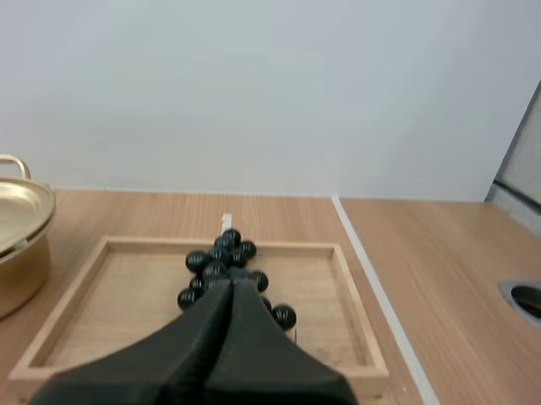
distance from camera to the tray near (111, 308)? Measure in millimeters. ~289 mm
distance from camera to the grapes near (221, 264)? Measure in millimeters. ~279 mm
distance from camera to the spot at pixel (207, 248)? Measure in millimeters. ~357 mm
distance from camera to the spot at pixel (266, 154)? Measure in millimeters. ~478 mm
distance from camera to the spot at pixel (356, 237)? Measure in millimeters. ~428 mm
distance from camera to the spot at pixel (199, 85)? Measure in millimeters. ~421 mm
